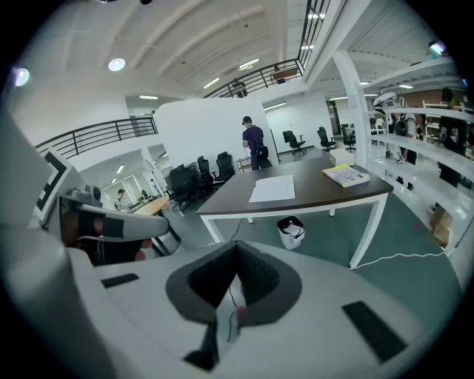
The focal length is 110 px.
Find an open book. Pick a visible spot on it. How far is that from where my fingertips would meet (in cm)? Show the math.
Where the fingertips would meet: at (230, 240), depth ≈ 10.7 cm
Open book: at (272, 188), depth ≈ 72.3 cm
Ahead = object depth - fingertip depth = 72.3 - 10.7 = 61.6 cm
Right of the fingertips ≈ 24.1 cm
Down from the fingertips ≈ -5.1 cm
Total distance = sqrt(ahead^2 + right^2 + down^2) = sqrt(61.6^2 + 24.1^2 + (-5.1)^2) = 66.3 cm
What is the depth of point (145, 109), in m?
3.38
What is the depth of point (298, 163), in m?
1.05
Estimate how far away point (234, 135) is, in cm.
313.6
